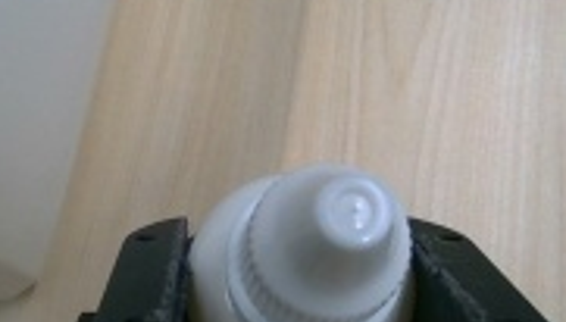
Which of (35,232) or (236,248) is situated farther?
(35,232)

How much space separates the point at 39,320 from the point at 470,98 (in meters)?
0.163

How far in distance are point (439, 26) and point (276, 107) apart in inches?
2.59

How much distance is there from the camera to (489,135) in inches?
9.39

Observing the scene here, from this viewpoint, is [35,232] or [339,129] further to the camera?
[339,129]

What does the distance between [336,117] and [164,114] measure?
0.192ft

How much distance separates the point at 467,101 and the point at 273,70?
67 mm

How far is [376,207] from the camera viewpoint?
7.5 centimetres

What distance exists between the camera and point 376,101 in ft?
0.784

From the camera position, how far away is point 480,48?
0.816 ft

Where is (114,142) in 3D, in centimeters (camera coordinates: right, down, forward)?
(-5.7, -0.6, 22.7)

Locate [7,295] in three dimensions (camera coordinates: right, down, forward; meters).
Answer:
(-0.084, 0.041, 0.197)

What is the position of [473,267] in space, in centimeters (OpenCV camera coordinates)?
(2.4, 1.4, 8.9)

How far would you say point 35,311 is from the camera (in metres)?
0.208

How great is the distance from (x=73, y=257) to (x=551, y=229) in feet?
0.517

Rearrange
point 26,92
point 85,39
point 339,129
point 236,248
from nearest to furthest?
1. point 236,248
2. point 26,92
3. point 85,39
4. point 339,129

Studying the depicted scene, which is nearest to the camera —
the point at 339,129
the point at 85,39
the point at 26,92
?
the point at 26,92

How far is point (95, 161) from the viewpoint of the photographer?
0.737 ft

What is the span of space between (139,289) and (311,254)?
0.073 feet

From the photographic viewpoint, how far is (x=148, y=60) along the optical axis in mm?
237

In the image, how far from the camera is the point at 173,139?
22.9 cm

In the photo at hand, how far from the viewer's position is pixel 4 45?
6.19 inches
